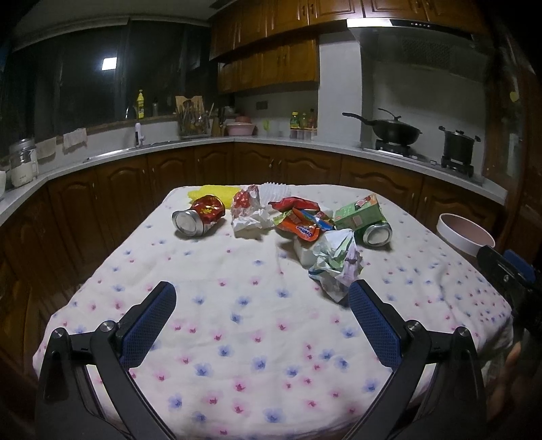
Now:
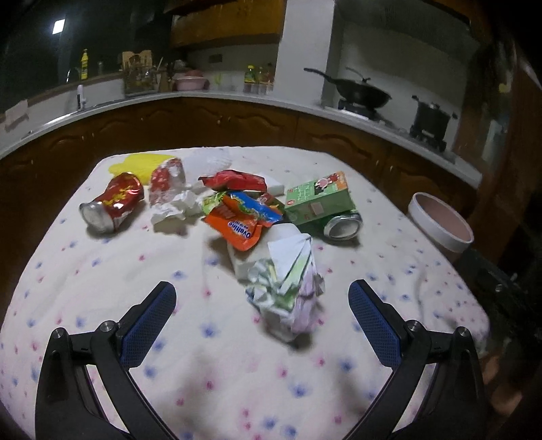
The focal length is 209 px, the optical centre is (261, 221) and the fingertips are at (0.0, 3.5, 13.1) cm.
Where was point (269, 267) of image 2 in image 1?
[326, 244]
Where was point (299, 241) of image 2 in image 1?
[346, 231]
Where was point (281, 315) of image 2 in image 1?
[335, 273]
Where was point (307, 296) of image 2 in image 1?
[351, 261]
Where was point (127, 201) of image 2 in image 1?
[213, 214]
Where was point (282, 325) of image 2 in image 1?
[335, 285]
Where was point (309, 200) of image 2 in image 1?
[351, 214]
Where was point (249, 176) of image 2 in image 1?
[307, 201]
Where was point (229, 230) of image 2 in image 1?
[297, 230]
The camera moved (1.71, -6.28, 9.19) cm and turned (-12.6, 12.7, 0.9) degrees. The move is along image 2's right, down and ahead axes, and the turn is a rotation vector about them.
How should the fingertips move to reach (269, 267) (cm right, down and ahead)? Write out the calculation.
Match in image 1: (326, 244)
Lens distortion: small
With the camera's turn undone = (326, 244) rotated by (12.6, -12.7, -0.9) degrees = (278, 197)
Parallax in y = 197 - 267 = -70 px
Pixels from centre = 197 - 221 = -24 px
Depth = (focal length × move down - pixels from centre × move ahead) / parallax = (209 × (-6.28) - (-24) × 9.19) / (-70) = (-1312.52 - (-220.56)) / (-70) = -1091.96 / (-70) = 15.6 cm
Right of the camera = (x - centre x) × depth / focal length = (269 - 261) × 15.6 / 209 = 0.6 cm
Down from the camera = (y - centre y) × depth / focal length = (267 - 221) × 15.6 / 209 = 3.4 cm
From the fingertips = (right, down, depth) - fingertips = (0.6, 3.4, 15.6) - (0.0, 3.5, 13.1) = (0.6, -0.1, 2.5) cm
Would closing now pinch that exact spot? no
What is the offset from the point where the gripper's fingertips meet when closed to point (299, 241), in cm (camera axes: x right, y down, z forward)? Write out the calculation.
Match in image 1: (346, 231)
Lens distortion: small
With the camera's turn undone = (346, 231) rotated by (12.6, -12.7, -0.9) degrees = (296, 184)
Parallax in y = 184 - 241 = -57 px
Pixels from centre = 184 - 221 = -37 px
Depth = (focal length × move down - pixels from centre × move ahead) / parallax = (209 × (-6.28) - (-37) × 9.19) / (-57) = (-1312.52 - (-340.03)) / (-57) = -972.49 / (-57) = 17.1 cm
Right of the camera = (x - centre x) × depth / focal length = (299 - 261) × 17.1 / 209 = 3.1 cm
Down from the camera = (y - centre y) × depth / focal length = (241 - 221) × 17.1 / 209 = 1.6 cm
From the fingertips = (right, down, depth) - fingertips = (3.1, 1.6, 17.1) - (0.0, 3.5, 13.1) = (3.1, -1.9, 4.0) cm
Would closing now pinch that exact spot? no
